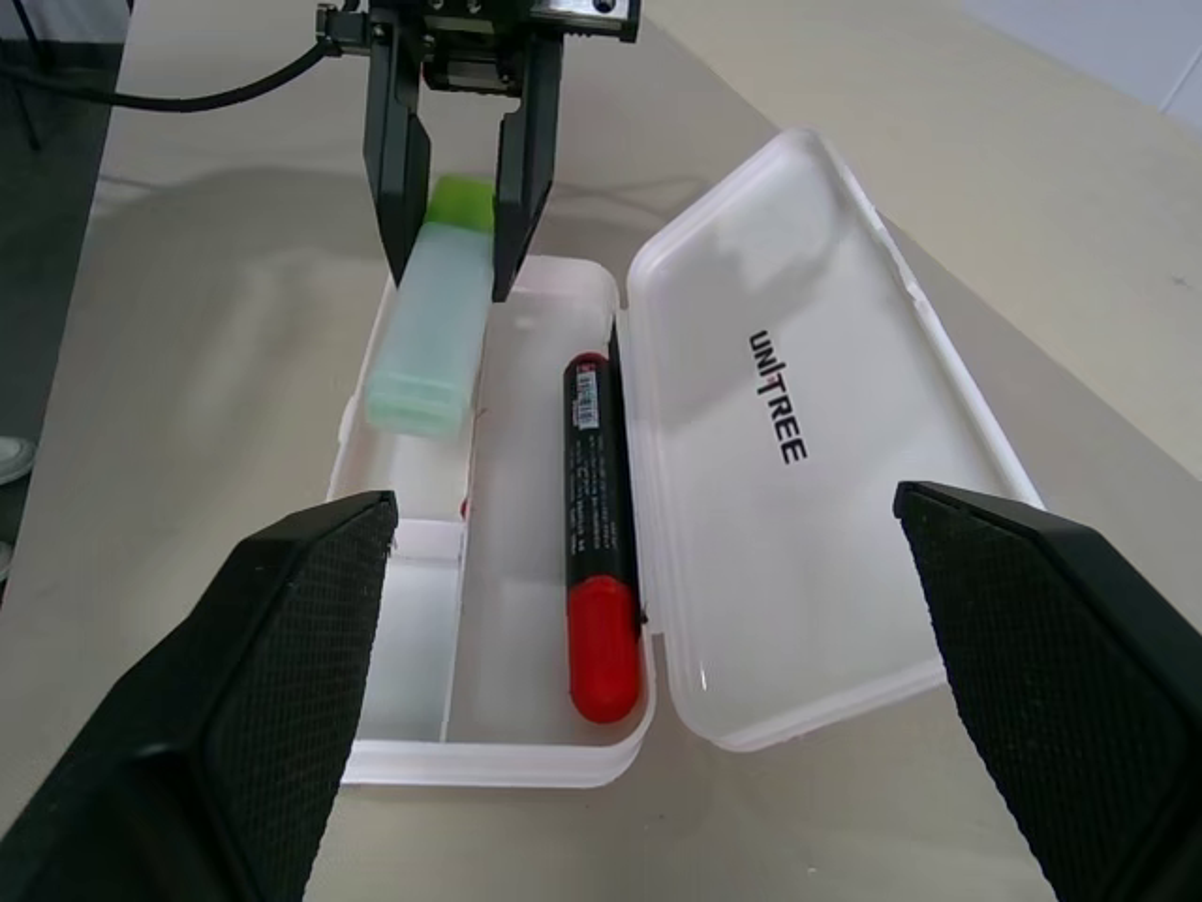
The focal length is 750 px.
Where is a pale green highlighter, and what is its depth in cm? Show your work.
Pixel: (427, 357)
Edge pixels: (397, 298), (487, 317)
Apparent size = sqrt((487 - 397)^2 + (317 - 298)^2) = 92 px
Real size ≈ 2.5 cm
Depth = focal length * real size / apparent size = 750 * 2.5 / 92 = 20.4 cm
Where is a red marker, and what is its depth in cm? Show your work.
Pixel: (603, 606)
Edge pixels: (568, 539), (630, 537)
Apparent size = sqrt((630 - 568)^2 + (539 - 537)^2) = 62 px
Real size ≈ 1.9 cm
Depth = focal length * real size / apparent size = 750 * 1.9 / 62 = 23.0 cm
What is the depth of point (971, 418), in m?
0.172
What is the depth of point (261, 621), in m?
0.065
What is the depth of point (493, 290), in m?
0.224
